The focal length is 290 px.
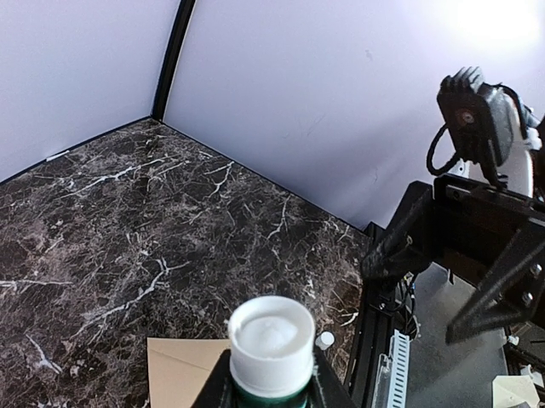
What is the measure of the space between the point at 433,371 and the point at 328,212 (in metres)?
0.457

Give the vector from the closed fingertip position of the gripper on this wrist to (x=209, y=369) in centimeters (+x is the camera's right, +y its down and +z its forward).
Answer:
(-7.6, 15.9, 24.3)

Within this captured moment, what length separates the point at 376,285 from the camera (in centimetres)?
57.2

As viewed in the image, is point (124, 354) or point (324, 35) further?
point (324, 35)

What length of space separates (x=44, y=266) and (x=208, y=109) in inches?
24.31

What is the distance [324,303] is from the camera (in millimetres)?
502

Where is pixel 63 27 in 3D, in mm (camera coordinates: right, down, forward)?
(-387, -341, 394)

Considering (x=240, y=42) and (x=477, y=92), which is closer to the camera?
(x=477, y=92)

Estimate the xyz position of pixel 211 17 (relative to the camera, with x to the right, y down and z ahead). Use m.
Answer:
(-0.146, -0.511, 0.673)

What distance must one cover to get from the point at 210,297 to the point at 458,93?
1.357ft

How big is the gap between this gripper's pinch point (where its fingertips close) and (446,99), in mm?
150

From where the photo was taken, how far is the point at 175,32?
70.4 centimetres

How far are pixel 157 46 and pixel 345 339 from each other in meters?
0.831

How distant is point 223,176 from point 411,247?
21.82 inches

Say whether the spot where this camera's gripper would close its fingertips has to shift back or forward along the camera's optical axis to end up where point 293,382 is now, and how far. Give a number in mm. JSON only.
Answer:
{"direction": "back", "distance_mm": 28}

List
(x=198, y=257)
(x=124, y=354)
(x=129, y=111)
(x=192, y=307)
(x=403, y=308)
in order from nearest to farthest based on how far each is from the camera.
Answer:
(x=124, y=354), (x=192, y=307), (x=198, y=257), (x=403, y=308), (x=129, y=111)

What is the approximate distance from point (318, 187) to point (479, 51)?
21.92 inches

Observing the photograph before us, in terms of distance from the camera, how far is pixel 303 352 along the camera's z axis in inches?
2.46

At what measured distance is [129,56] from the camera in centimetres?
61.4

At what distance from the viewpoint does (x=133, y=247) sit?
44.4 centimetres

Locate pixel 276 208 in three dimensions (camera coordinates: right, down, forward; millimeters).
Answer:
(25, 7, 671)

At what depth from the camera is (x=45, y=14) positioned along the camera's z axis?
339 millimetres

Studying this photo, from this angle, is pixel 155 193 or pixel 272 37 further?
pixel 272 37

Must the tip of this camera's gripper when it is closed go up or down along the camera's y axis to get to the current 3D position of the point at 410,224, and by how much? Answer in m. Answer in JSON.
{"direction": "up", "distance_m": 0.042}

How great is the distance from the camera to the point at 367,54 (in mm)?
589

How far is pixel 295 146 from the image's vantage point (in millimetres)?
766

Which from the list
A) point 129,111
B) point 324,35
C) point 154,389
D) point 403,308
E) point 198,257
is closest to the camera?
point 154,389
